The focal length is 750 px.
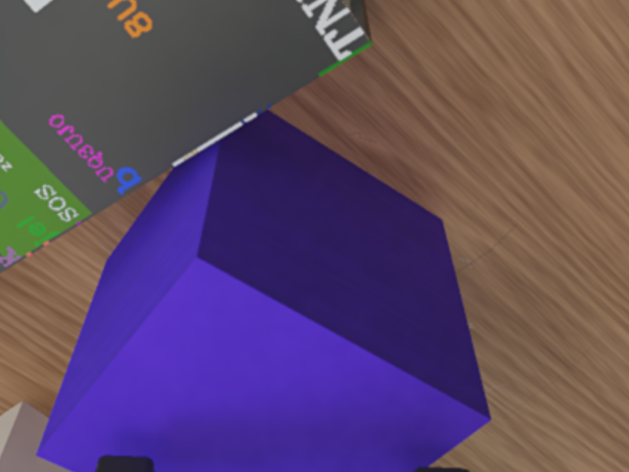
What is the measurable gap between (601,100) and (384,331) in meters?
0.074

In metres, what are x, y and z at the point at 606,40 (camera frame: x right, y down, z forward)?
(0.059, -0.040, 0.157)

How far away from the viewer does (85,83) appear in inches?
5.08

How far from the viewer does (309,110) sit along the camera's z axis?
0.166 metres

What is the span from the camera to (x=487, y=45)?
6.19 inches

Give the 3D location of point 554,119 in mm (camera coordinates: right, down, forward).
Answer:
(52, -25, 168)

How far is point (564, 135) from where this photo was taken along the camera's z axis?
0.558ft

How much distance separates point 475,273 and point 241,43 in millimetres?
96

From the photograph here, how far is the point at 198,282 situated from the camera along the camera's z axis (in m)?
0.117

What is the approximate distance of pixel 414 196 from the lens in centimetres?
17.9

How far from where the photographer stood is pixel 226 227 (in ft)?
0.407

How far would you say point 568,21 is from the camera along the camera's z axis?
0.507ft

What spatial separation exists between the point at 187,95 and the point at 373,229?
4.9cm
